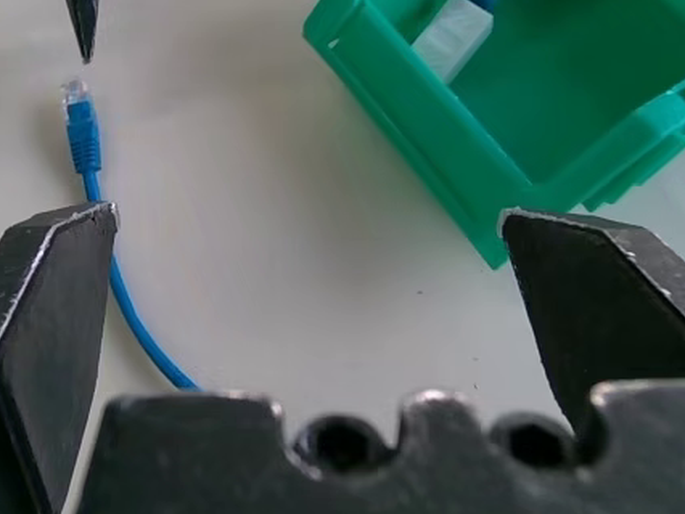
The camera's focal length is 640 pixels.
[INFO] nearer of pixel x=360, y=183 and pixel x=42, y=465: pixel x=42, y=465
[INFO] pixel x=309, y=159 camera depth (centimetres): 25.7
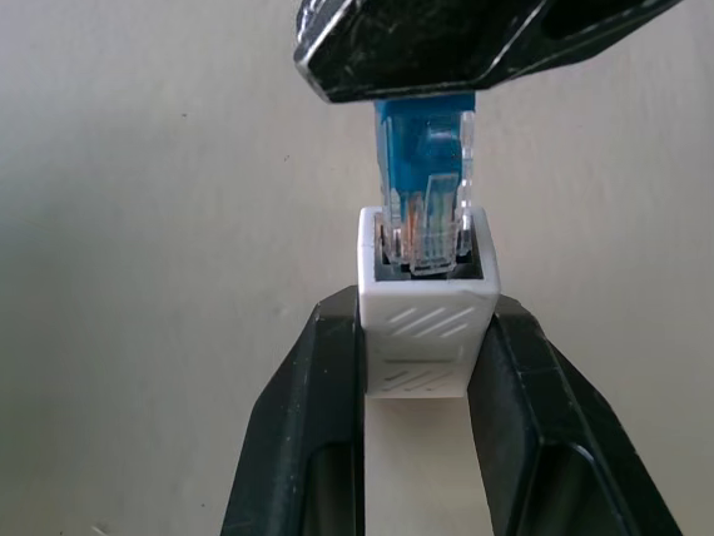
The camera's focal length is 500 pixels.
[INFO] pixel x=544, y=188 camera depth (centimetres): 11.5
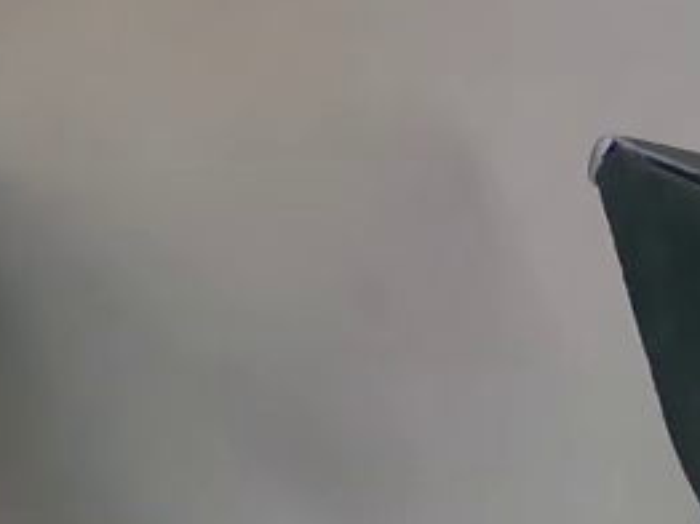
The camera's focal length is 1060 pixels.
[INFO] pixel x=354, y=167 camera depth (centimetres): 11.5
